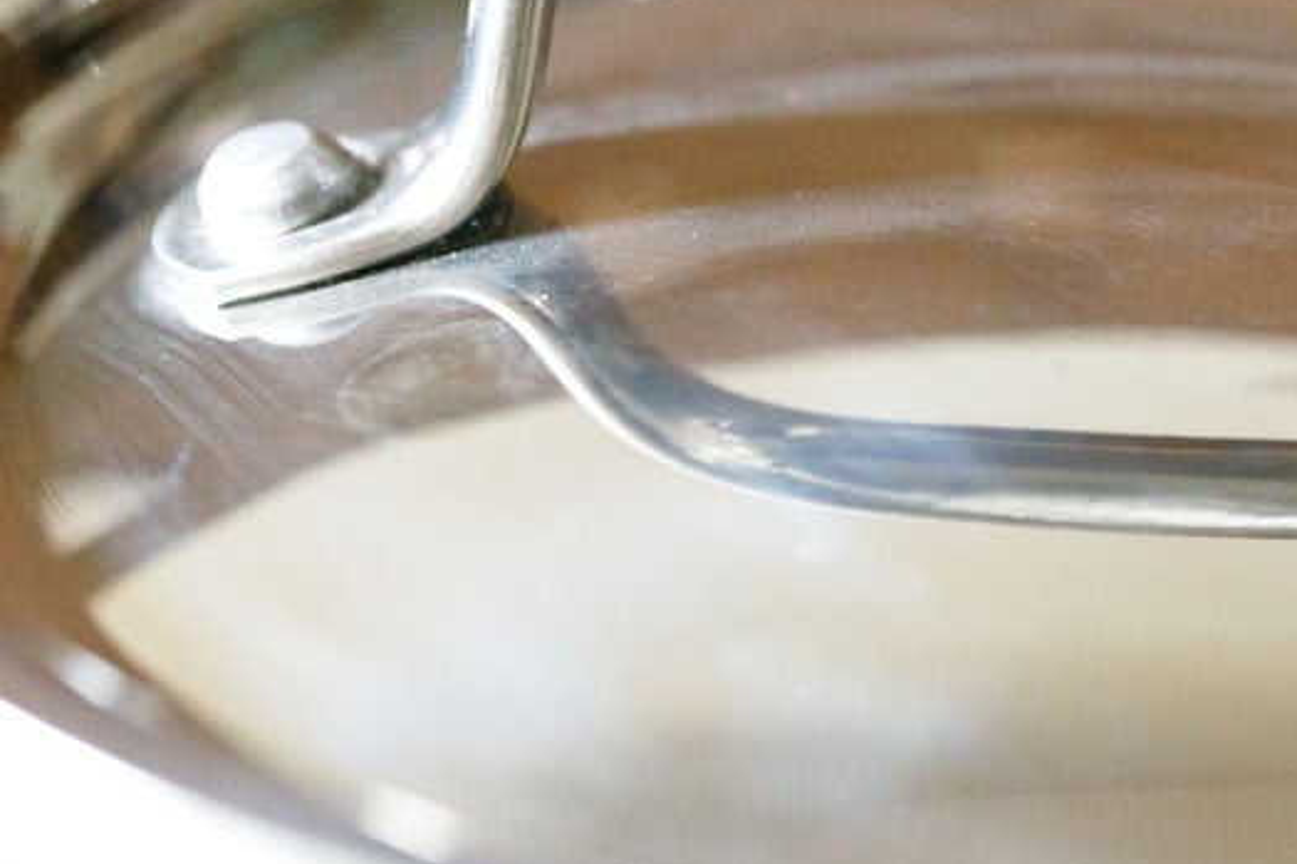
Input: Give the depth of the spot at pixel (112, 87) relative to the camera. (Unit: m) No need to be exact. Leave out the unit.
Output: 0.24
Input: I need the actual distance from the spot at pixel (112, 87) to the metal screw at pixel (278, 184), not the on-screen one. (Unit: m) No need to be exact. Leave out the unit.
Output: 0.03
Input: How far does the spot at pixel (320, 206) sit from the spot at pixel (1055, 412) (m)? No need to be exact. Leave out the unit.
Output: 0.05
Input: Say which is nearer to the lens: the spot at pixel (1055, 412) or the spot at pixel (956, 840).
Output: spot at pixel (956, 840)
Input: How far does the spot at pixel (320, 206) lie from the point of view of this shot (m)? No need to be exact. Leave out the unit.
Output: 0.22
